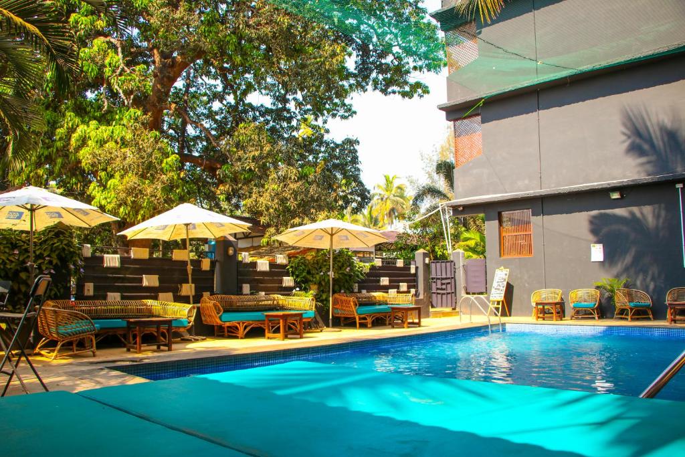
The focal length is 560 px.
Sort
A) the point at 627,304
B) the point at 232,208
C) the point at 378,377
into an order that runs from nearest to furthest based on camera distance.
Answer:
the point at 378,377 < the point at 627,304 < the point at 232,208

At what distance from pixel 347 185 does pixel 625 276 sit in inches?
326

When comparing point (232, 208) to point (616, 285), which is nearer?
point (616, 285)

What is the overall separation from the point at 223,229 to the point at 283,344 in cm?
301

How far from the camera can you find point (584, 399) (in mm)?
3688

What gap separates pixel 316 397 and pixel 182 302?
675 cm

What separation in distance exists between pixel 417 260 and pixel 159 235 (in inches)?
283

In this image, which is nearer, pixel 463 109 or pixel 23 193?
pixel 23 193

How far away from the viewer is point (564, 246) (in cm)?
1364

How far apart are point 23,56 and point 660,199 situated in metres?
12.3

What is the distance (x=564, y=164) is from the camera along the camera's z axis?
537 inches

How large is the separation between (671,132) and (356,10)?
7832mm

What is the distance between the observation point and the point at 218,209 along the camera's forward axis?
1809cm

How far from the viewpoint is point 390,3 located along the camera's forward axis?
10.3m

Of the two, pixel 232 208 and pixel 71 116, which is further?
pixel 232 208

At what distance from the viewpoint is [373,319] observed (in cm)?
1231

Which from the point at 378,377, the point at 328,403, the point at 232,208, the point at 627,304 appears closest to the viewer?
the point at 328,403

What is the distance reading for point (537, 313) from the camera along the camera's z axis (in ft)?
42.6

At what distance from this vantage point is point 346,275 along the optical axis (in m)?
12.1

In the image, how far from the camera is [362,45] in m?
16.9

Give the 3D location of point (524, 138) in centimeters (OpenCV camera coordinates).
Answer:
(467, -231, 1436)

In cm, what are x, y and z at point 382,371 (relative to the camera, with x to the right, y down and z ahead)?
(51, 181, 709)

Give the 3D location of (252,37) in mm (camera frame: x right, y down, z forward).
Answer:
(-2296, -4882, 14242)
